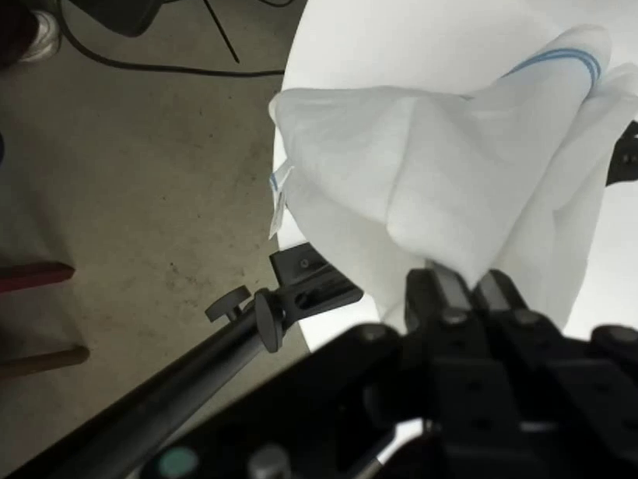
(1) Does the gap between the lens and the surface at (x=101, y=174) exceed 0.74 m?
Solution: yes
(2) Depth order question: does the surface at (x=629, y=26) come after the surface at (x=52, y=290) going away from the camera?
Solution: no
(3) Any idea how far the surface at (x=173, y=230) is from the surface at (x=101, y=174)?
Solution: 0.24 m
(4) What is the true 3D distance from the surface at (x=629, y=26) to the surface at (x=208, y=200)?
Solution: 1.07 m
